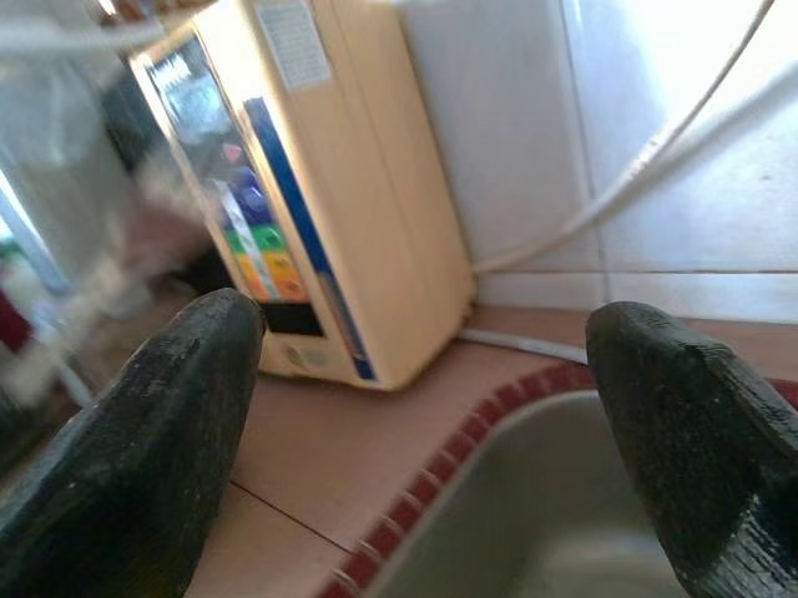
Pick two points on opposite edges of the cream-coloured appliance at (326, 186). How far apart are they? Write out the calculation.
Actual size ≈ 19.2 cm
Endpoints: (214, 235), (432, 141)
Apparent size = √((432 − 214)² + (235 − 141)²) = 237 px
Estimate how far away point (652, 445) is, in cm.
7.6
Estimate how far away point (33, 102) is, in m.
0.408
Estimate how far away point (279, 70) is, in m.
0.297
